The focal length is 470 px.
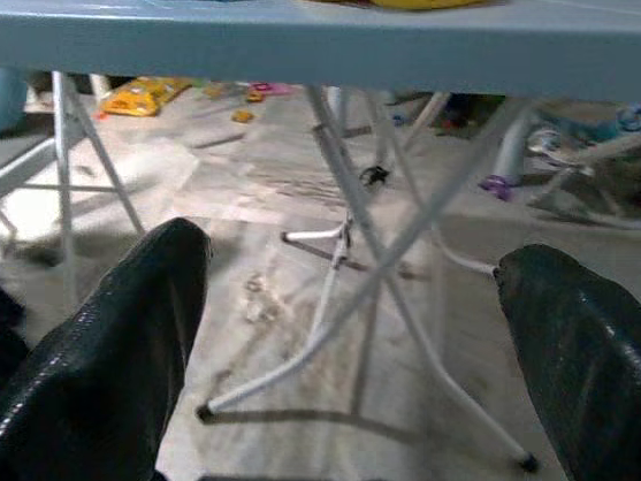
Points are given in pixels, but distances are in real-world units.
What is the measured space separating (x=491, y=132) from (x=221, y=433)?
0.696 m

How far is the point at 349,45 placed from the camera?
0.297 m

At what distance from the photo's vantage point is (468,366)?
970mm

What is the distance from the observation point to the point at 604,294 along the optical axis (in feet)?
0.239

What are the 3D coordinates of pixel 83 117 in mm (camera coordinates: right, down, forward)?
(-503, -259, 992)

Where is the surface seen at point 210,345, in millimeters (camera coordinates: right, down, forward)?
(-241, 230, 1019)

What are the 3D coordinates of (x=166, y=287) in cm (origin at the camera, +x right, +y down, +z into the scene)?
(-2.5, 0.8, 7.6)

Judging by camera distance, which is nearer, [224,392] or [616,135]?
[224,392]

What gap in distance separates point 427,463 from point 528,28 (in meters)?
0.749

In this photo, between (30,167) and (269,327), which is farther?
(269,327)

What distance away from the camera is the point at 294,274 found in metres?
1.194

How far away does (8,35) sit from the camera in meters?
0.361

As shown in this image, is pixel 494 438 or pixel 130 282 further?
pixel 494 438

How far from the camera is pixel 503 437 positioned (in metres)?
0.814

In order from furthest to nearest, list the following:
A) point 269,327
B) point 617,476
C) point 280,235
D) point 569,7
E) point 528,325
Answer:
point 280,235 > point 269,327 > point 569,7 > point 528,325 > point 617,476

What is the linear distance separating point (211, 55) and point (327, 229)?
1.021 m

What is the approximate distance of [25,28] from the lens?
0.354 m

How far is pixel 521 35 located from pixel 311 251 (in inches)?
39.65

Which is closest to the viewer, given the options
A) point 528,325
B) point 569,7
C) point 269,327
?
point 528,325

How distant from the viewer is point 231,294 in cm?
114.5

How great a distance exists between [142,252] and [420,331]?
0.769 m

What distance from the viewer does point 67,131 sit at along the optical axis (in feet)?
3.093

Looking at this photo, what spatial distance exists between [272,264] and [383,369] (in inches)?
16.59
